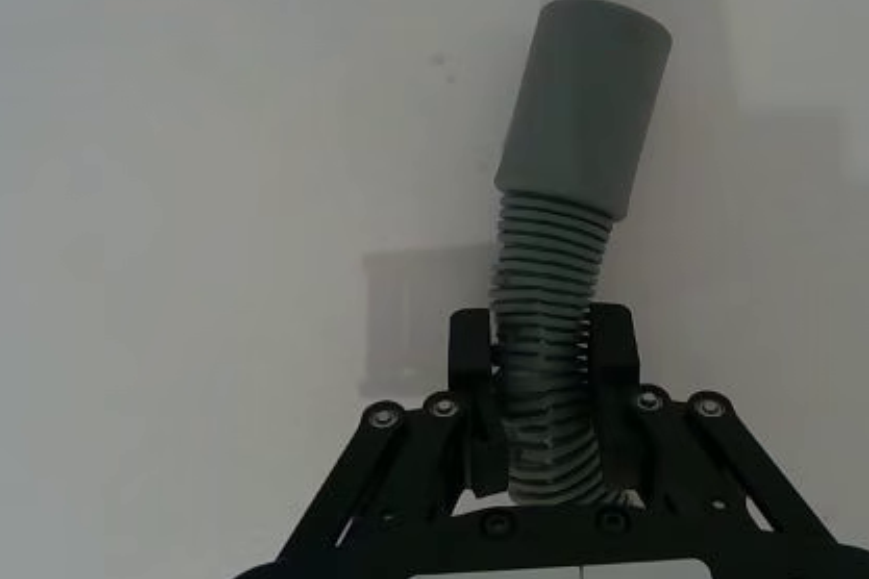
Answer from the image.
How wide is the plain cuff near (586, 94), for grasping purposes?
About 2.7 cm, judging by the image.
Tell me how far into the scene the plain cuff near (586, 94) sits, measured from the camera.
15.8 cm from the camera.
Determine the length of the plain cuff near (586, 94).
I make the plain cuff near (586, 94) about 3.9 cm.
